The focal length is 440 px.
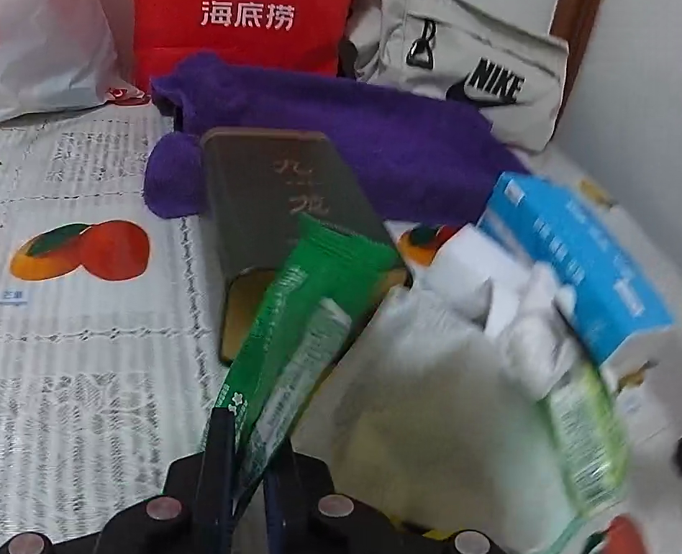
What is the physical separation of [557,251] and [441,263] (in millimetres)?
85

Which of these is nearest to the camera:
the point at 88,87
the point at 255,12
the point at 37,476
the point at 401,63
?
the point at 37,476

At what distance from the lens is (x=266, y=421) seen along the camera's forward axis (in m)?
0.096

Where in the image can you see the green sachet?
(310, 327)

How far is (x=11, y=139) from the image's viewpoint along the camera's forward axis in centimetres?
28.8

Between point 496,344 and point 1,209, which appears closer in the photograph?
point 496,344

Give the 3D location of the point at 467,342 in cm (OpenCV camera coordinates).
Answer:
(5.4, 2.7, 18.1)

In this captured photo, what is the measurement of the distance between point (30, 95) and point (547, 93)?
24.47 inches

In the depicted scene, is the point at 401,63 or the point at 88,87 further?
the point at 401,63

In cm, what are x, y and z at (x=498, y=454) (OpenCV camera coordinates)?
(6.5, 6.7, 15.6)

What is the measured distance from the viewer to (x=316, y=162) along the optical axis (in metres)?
0.227

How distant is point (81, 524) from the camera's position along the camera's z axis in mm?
121

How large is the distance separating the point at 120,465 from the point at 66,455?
0.023 meters

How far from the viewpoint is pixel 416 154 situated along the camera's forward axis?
0.424 m

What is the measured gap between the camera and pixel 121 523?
0.062 meters

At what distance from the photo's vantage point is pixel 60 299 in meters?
0.192

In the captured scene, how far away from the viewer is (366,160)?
371mm

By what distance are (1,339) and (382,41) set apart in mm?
486
